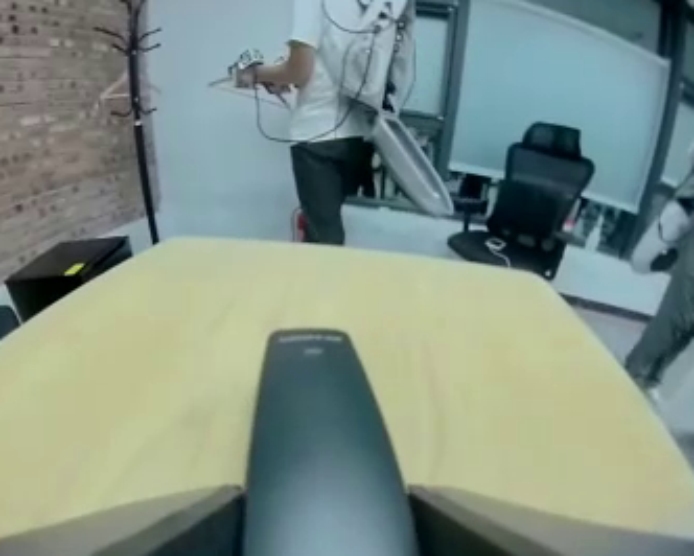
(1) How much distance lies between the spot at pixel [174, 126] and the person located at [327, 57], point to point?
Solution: 5.2 ft
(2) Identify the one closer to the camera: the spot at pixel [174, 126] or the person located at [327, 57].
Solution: the person located at [327, 57]
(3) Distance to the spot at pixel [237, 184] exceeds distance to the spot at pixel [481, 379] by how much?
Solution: 6.5 ft
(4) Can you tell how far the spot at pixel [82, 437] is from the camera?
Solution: 0.4 ft
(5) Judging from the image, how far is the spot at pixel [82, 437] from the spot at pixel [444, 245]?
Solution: 7.8 ft
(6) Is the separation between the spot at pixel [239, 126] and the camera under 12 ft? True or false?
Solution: true
